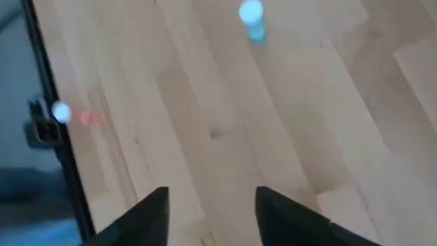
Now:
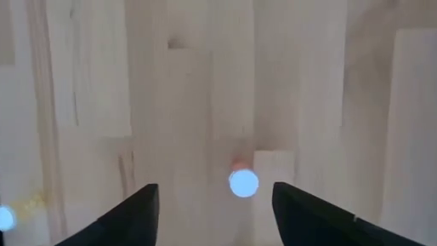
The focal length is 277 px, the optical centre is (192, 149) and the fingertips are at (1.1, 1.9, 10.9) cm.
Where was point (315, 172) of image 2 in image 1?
[389, 201]
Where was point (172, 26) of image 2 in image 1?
[209, 121]
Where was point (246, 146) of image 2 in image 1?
[306, 194]
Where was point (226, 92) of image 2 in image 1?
[269, 154]
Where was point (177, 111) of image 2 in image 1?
[235, 184]
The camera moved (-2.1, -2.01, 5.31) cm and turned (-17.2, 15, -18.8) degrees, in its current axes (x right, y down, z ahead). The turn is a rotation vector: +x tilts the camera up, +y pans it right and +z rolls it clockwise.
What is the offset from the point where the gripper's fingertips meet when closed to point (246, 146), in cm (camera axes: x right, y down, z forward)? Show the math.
Same point in image 1: (306, 194)
Lens distortion: small
With the camera's turn undone = (306, 194) rotated by (17.2, -15, 18.8) degrees = (222, 131)
Shift in x = 222 - 246 = -24 px
Pixels from centre = 222 - 192 = 30 px
Depth = (focal length × move right - pixels from centre × move ahead) / shift = (277 × (-2.1) - 30 × 5.31) / (-24) = (-581.7 - 159.3) / (-24) = -741 / (-24) = 30.9 cm
Right of the camera = (x - centre x) × depth / focal length = (246 - 192) × 30.9 / 277 = 6.0 cm
Down from the camera = (y - centre y) × depth / focal length = (146 - 149) × 30.9 / 277 = -0.3 cm
Offset = (right, down, depth) - fingertips = (6.0, -0.3, 30.9) - (1.1, 1.9, 10.9) = (4.9, -2.2, 20.0) cm
Between the fingers? no
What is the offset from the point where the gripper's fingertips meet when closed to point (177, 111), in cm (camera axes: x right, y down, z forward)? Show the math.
Same point in image 1: (235, 184)
Lens distortion: small
With the camera's turn undone = (235, 184) rotated by (17.2, -15, 18.8) degrees = (163, 101)
Shift in x = 163 - 177 = -14 px
Pixels from centre = 163 - 192 = -29 px
Depth = (focal length × move right - pixels from centre × move ahead) / shift = (277 × (-2.1) - (-29) × 5.31) / (-14) = (-581.7 - (-153.99)) / (-14) = -427.71 / (-14) = 30.6 cm
Right of the camera = (x - centre x) × depth / focal length = (177 - 192) × 30.6 / 277 = -1.7 cm
Down from the camera = (y - centre y) × depth / focal length = (111 - 149) × 30.6 / 277 = -4.2 cm
Offset = (right, down, depth) - fingertips = (-1.7, -4.2, 30.6) - (1.1, 1.9, 10.9) = (-2.8, -6.1, 19.7) cm
Between the fingers? no
